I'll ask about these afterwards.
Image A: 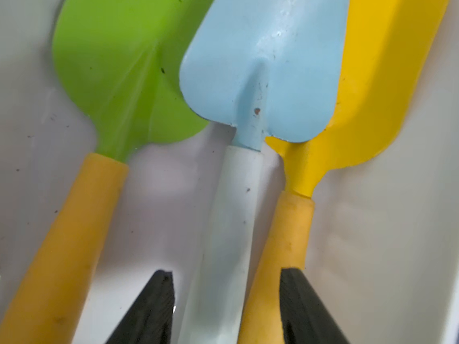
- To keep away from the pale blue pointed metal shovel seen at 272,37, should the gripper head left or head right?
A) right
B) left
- B) left
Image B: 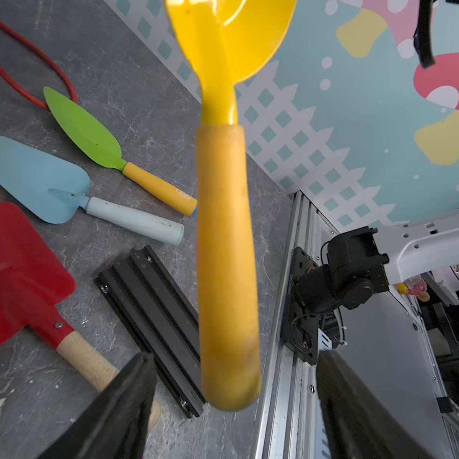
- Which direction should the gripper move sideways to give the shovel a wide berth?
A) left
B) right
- B) right
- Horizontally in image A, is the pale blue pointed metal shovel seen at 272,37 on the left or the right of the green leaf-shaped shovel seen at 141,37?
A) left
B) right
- B) right
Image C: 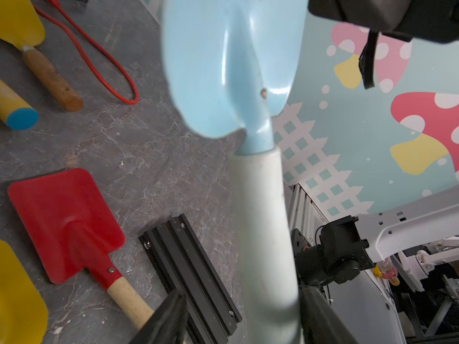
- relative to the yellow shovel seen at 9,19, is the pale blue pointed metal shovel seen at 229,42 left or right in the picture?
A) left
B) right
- B) right
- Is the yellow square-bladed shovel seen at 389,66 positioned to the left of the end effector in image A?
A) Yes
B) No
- B) No
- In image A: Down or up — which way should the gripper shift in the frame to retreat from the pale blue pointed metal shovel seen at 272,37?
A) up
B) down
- B) down
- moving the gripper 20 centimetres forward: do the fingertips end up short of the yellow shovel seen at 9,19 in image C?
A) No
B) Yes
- B) Yes
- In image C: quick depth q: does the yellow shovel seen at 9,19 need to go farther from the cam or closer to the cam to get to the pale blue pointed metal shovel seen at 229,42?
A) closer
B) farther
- A) closer
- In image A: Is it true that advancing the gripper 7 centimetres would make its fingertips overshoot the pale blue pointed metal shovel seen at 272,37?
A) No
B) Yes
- B) Yes
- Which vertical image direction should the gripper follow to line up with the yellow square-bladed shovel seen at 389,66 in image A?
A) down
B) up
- B) up
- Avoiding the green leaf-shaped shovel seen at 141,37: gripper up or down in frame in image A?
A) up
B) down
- B) down
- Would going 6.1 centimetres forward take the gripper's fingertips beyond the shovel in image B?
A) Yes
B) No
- B) No
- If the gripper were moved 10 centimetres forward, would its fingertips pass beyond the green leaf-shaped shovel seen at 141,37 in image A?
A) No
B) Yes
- B) Yes
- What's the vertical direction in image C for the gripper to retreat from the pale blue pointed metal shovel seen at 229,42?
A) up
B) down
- B) down
